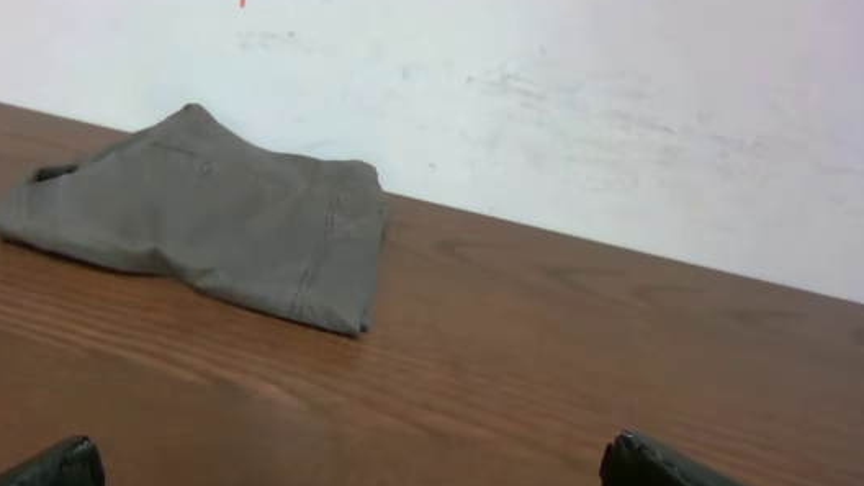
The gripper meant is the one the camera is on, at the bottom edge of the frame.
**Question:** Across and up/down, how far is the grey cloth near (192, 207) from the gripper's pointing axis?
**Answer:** Left by 13.1 centimeters, down by 6.8 centimeters

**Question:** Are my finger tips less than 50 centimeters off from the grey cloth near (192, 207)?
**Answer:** Yep

